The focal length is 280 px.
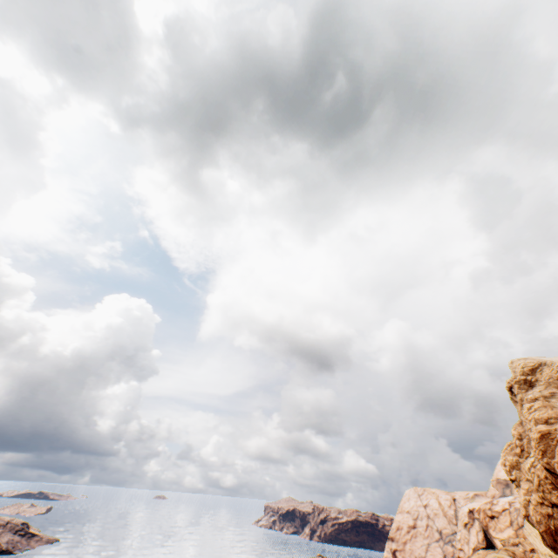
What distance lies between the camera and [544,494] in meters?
25.9

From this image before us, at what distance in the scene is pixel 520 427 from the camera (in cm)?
3294

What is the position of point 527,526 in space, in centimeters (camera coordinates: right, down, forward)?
(5896, 5875, 6631)

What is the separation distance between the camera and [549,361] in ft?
122

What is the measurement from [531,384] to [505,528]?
76150 mm

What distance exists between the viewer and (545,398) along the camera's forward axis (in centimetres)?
3434

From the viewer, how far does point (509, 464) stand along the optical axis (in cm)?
3172

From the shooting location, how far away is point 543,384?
117 feet

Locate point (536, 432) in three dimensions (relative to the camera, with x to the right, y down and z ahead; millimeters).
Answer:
(24875, 14774, 26938)

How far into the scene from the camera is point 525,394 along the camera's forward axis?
3700cm

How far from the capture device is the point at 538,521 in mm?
26203

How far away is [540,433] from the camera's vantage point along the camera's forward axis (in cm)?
2667

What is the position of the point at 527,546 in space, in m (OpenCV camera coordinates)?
(61.01, 65.73, 68.62)

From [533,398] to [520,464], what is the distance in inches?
358
